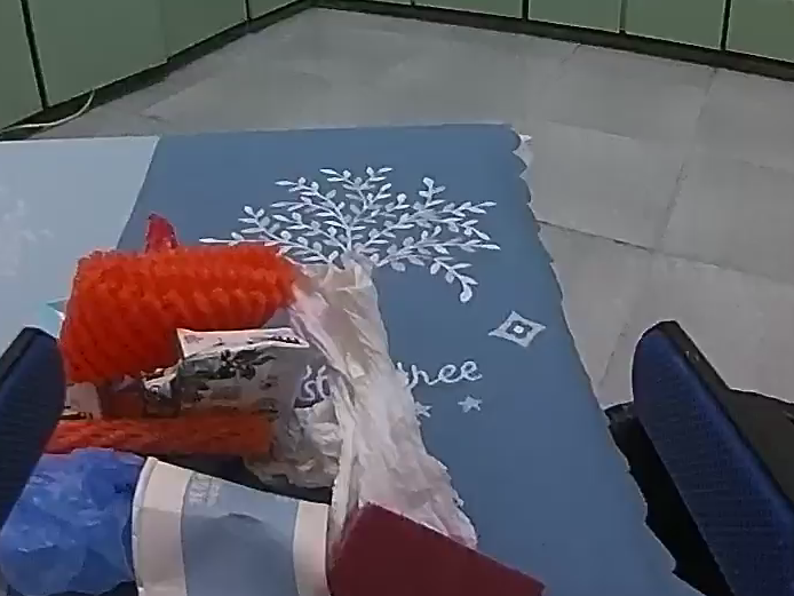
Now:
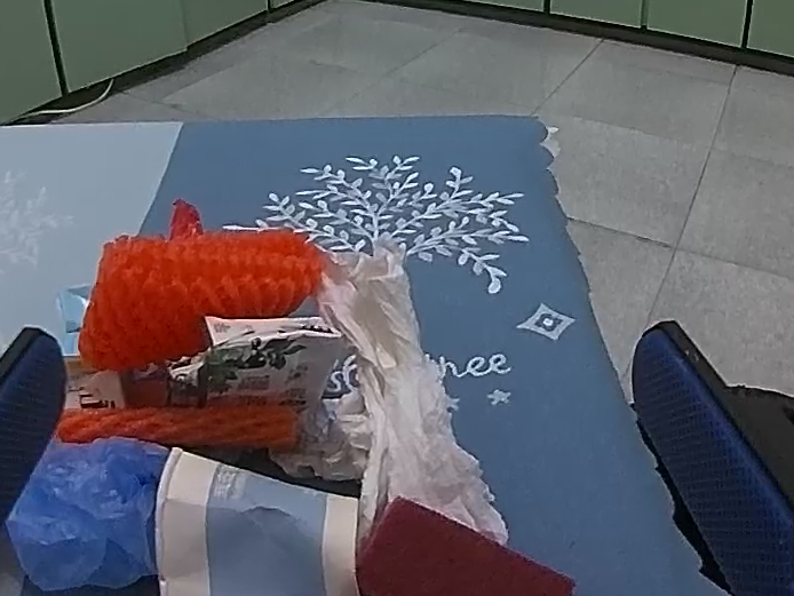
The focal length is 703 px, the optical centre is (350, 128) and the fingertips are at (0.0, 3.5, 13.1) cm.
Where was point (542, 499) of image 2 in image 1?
[512, 504]
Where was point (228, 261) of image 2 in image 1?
[199, 274]
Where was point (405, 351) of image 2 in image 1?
[374, 361]
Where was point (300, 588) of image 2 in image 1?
[274, 592]
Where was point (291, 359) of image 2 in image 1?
[260, 370]
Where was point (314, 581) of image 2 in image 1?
[287, 586]
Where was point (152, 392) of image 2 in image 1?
[128, 404]
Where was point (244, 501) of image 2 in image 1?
[218, 508]
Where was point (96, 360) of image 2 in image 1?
[74, 373]
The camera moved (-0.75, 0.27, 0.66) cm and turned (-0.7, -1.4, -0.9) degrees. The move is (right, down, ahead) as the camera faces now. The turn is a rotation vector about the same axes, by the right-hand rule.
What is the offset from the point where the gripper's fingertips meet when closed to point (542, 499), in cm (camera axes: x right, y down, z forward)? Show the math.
In image 1: (512, 504)
Lens distortion: too large to triangulate
Estimated depth ≈ 27.7 cm
Right of the camera ≈ 8.6 cm
Down from the camera ≈ 16.8 cm
From the fingertips = (right, down, depth) - fingertips = (8.6, 16.8, 27.7) - (0.0, 3.5, 13.1) = (8.6, 13.3, 14.6) cm
Between the fingers? no
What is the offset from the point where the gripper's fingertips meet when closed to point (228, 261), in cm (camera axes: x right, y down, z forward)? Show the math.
In image 1: (199, 274)
Lens distortion: too large to triangulate
Estimated depth ≈ 28.9 cm
Right of the camera ≈ -5.2 cm
Down from the camera ≈ 5.6 cm
From the fingertips = (right, down, depth) - fingertips = (-5.2, 5.6, 28.9) - (0.0, 3.5, 13.1) = (-5.2, 2.1, 15.8) cm
Between the fingers? no
